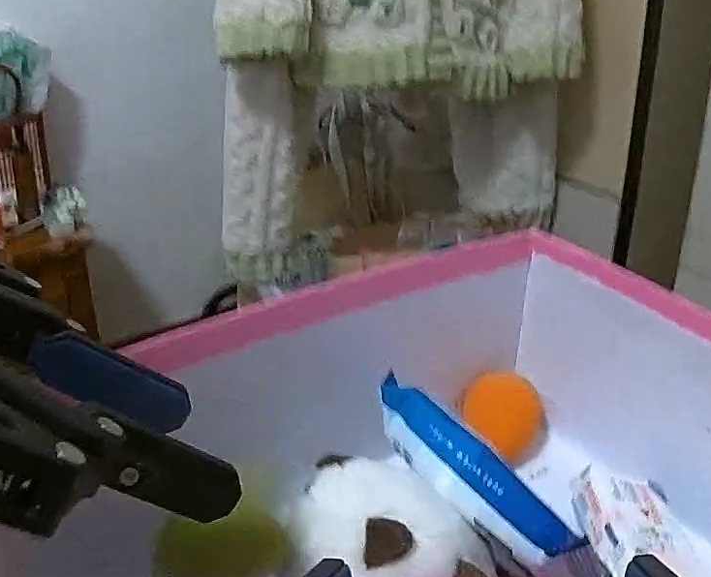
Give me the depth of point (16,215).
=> 1.15 m
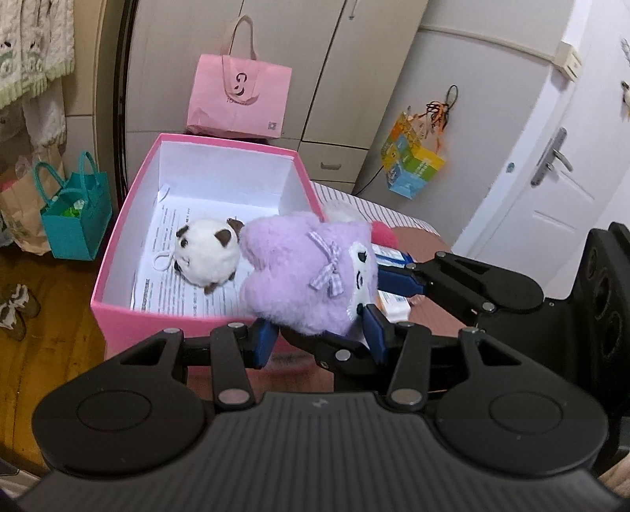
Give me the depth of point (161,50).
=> 0.71 m
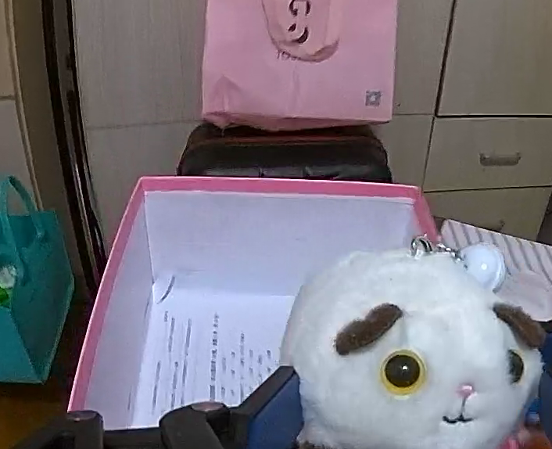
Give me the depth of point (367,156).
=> 0.97 m
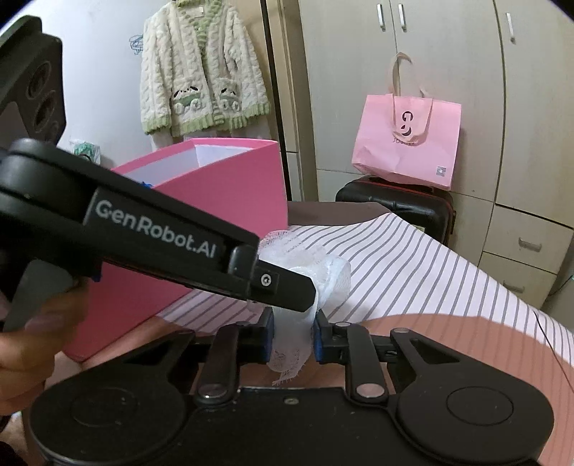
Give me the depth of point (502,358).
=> 0.14 m
